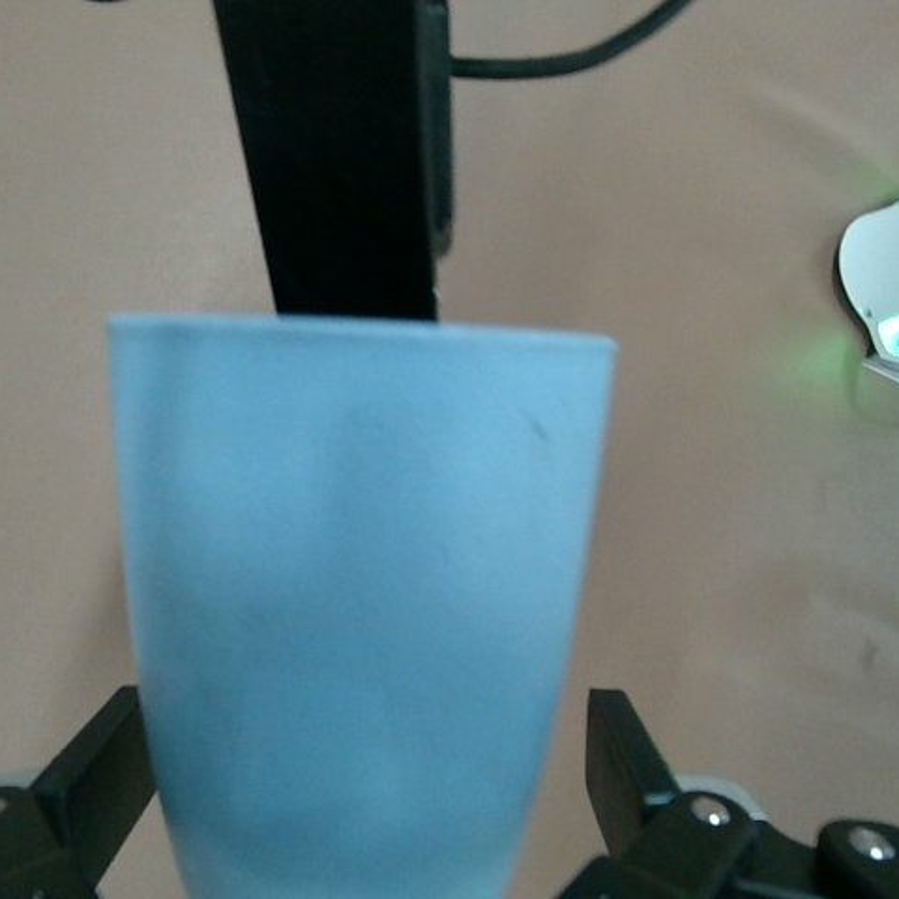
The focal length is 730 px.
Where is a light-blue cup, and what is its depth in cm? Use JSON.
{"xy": [360, 497], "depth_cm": 10.9}
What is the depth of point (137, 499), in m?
0.117
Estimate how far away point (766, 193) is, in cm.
71.2
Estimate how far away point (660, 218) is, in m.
0.669
